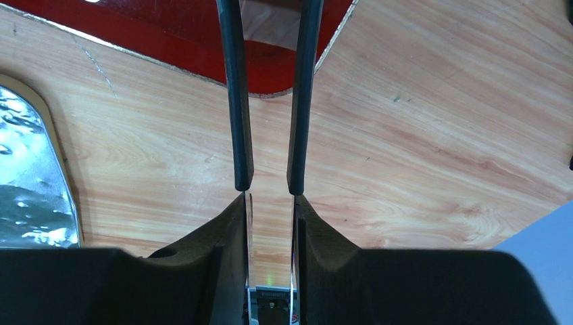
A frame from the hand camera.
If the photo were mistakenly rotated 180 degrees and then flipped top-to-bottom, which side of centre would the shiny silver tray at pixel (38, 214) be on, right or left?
right
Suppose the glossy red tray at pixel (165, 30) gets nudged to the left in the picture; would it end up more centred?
no
